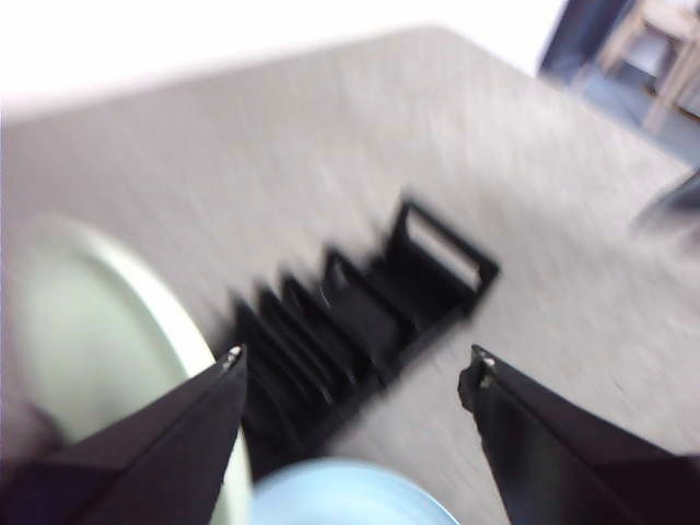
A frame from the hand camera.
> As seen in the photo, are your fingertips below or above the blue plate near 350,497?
The fingertips appear above the blue plate near 350,497 in the photo.
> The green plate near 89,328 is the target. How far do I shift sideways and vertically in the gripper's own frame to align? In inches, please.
Go 6.4in to the left and 2.8in down.
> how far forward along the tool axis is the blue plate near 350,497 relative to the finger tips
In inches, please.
6.4in along the approach axis.
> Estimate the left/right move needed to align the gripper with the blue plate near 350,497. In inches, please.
Close to 0.2in to the left.
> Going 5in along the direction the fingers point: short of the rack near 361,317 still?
yes
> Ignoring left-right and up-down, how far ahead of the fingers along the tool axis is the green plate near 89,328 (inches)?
That'd be 6.0in.
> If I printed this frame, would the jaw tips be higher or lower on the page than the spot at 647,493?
In the frame, the jaw tips appear higher than the spot at 647,493.
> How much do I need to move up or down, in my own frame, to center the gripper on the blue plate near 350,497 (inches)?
Jog 8.4in down.
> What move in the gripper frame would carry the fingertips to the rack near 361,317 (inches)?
It's 0.1in to the right, 5.0in down and 11.0in forward in the gripper's frame.
